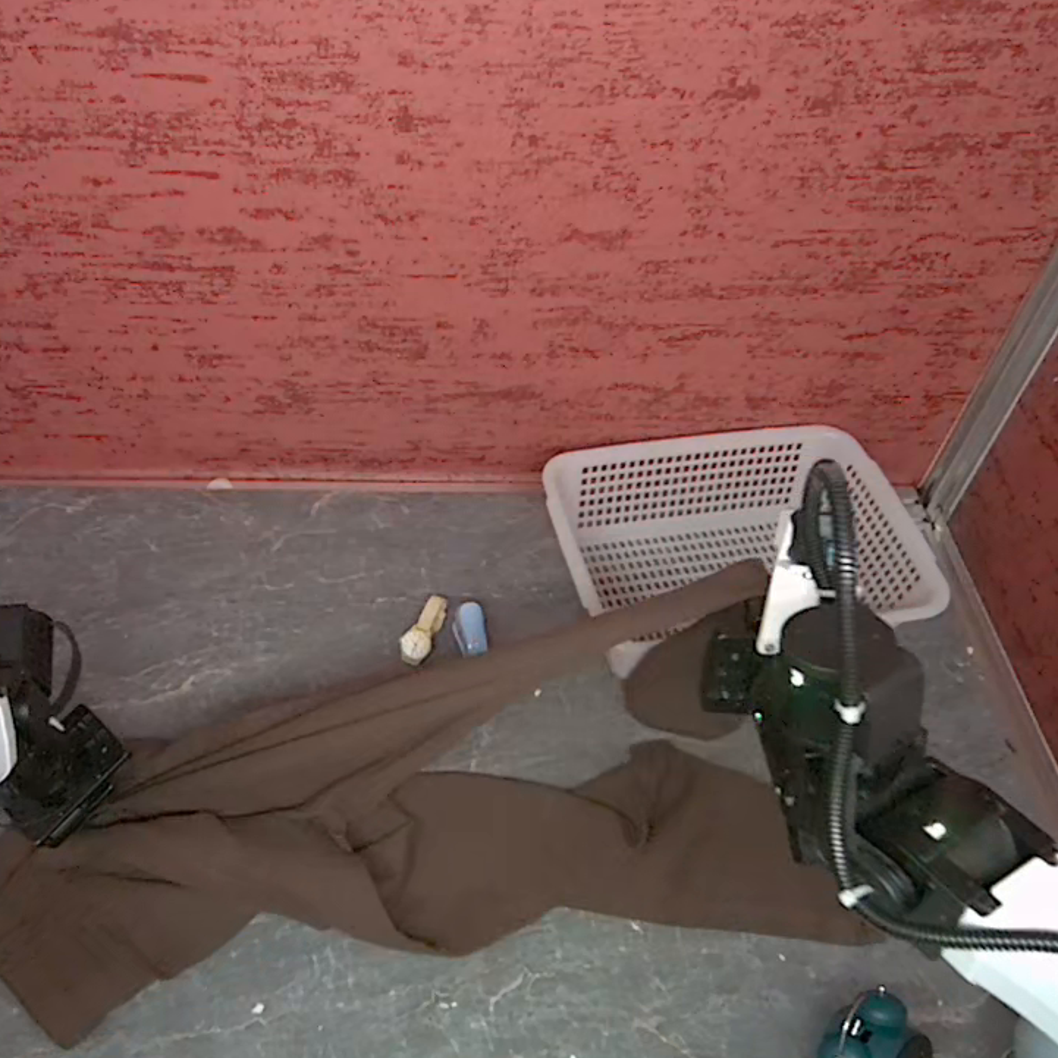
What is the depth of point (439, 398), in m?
1.171
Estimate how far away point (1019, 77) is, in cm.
90.6
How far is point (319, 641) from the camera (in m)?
1.104
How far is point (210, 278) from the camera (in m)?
1.055
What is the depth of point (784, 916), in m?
0.922
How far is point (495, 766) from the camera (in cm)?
101.6
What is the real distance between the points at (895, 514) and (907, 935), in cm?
67.8
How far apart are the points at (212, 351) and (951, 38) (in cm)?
72.6
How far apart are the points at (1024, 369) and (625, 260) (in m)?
0.456
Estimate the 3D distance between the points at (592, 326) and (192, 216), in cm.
41.2
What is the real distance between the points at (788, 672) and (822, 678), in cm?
1.9
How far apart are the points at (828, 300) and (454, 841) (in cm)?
66.0
